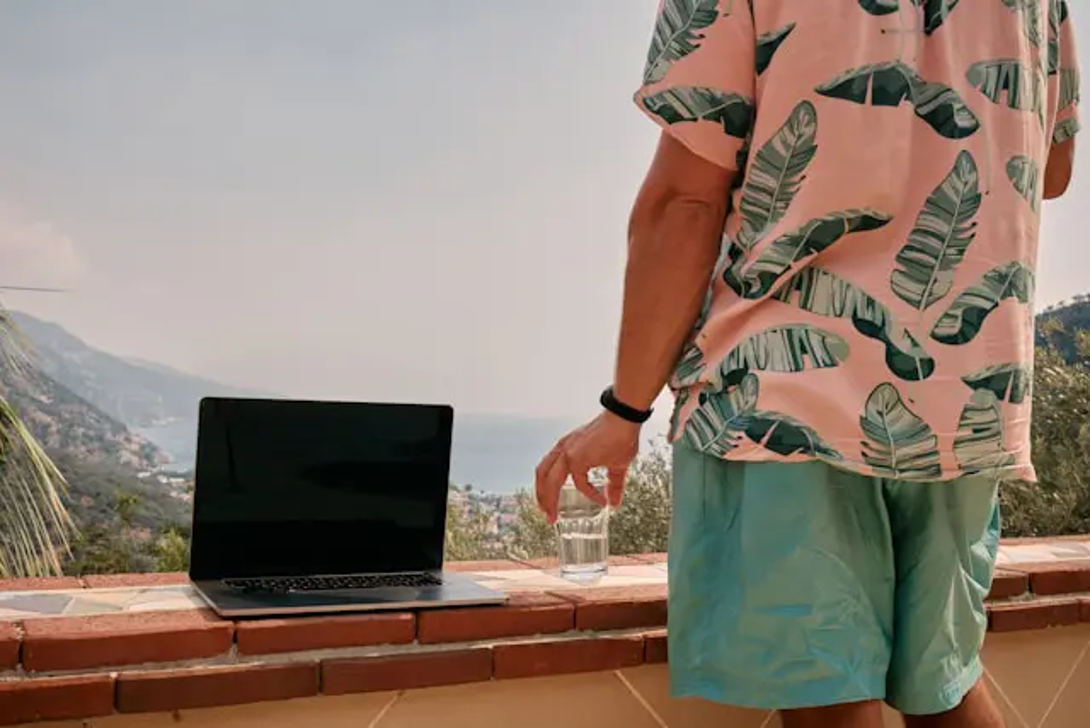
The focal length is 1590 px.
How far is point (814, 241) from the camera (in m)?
1.671
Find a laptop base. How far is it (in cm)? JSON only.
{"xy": [348, 597], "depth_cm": 203.1}
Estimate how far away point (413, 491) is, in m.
2.215
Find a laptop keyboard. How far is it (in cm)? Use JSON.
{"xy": [331, 582], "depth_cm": 211.8}
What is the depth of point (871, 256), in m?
1.682
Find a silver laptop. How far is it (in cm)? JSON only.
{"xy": [322, 507], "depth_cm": 215.0}
